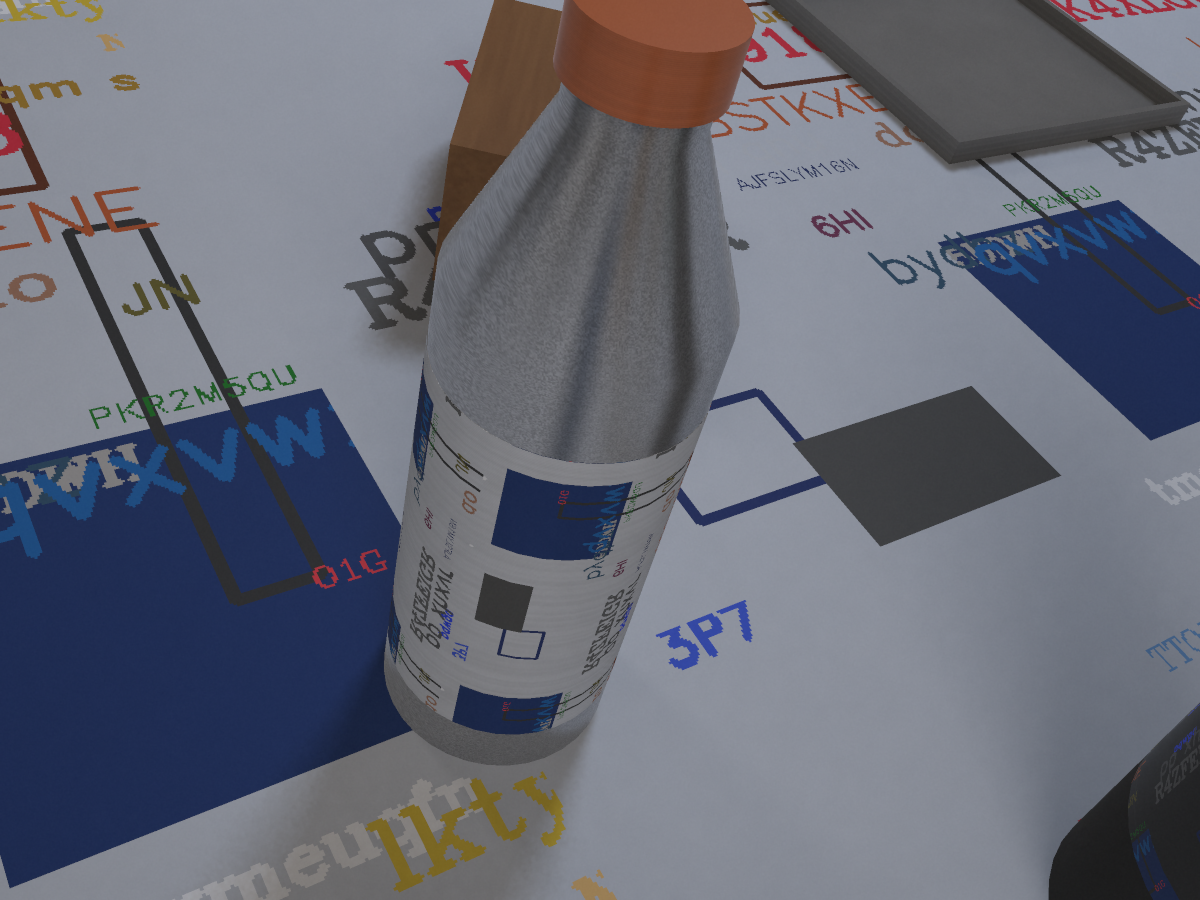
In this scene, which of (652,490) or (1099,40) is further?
(1099,40)

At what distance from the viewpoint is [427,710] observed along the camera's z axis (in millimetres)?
293

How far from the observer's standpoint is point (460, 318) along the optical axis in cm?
21.5

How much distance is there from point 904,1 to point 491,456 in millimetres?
531

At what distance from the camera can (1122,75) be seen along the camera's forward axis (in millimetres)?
649

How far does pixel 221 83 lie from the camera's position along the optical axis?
1.579 feet

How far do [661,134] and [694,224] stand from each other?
1.8 centimetres

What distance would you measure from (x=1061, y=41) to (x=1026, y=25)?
2.1 centimetres

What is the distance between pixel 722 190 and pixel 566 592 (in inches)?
11.40

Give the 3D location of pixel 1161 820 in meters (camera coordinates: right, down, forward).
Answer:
(0.122, 0.081, 0.266)

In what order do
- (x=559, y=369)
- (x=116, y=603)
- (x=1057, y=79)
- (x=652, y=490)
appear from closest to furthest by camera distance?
(x=559, y=369)
(x=652, y=490)
(x=116, y=603)
(x=1057, y=79)

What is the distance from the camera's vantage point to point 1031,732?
34.2cm

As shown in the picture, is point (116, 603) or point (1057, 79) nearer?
point (116, 603)

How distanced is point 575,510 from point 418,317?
0.19 metres

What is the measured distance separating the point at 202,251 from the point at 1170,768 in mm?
326

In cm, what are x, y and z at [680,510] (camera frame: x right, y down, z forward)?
(2.5, 1.9, 37.3)

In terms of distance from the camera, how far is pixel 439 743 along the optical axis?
0.983ft

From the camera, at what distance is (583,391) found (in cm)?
21.0

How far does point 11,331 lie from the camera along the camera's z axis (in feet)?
1.21

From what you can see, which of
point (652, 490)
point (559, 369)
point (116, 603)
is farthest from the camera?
point (116, 603)

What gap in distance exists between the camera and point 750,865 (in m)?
0.30

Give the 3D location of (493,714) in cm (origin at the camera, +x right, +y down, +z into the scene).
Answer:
(-2.5, 6.2, 28.5)

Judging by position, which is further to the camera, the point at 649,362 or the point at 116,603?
the point at 116,603
